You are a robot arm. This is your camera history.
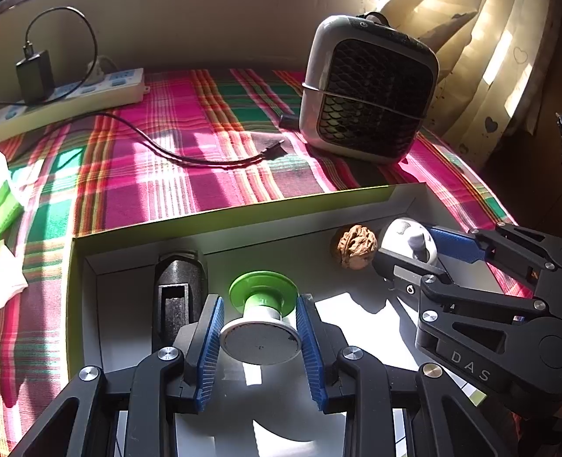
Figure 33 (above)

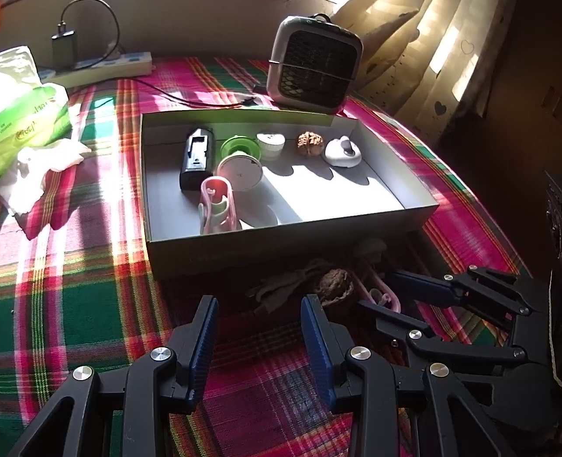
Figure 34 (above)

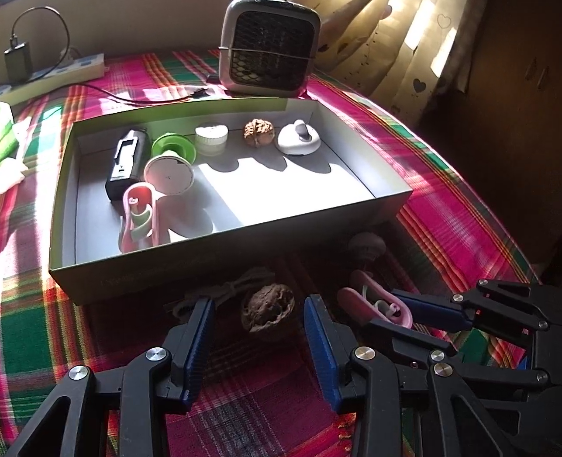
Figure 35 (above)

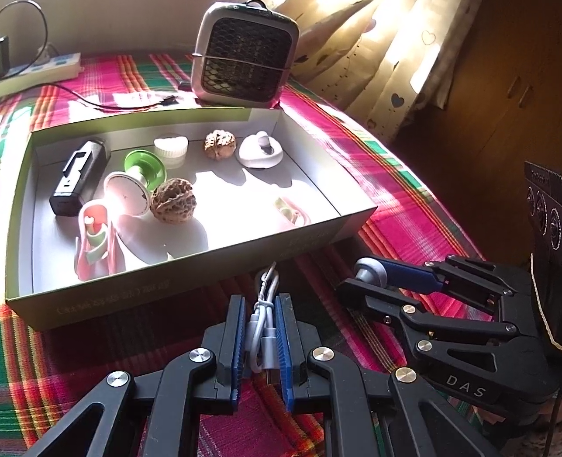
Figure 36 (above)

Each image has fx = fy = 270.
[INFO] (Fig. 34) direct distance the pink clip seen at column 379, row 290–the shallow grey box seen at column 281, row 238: 8 cm
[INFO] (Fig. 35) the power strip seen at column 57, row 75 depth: 25 cm
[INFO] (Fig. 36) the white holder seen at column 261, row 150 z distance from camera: 23 cm
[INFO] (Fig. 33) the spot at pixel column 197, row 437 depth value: 9 cm
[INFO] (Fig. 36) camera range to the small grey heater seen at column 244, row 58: 26 cm
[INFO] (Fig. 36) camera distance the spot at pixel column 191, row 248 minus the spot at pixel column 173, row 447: 12 cm
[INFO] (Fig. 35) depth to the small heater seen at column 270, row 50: 27 cm
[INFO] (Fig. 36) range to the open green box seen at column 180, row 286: 13 cm
